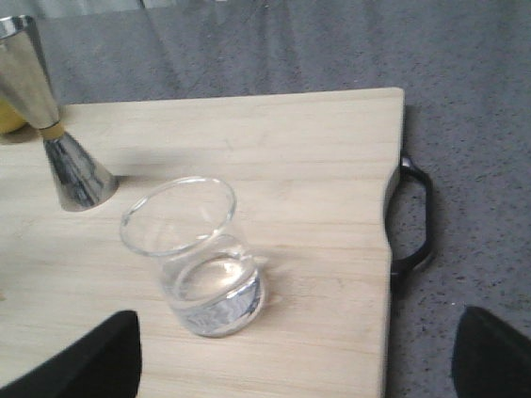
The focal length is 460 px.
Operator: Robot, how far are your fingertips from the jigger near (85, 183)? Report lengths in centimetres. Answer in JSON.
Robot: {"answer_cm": 24.3}
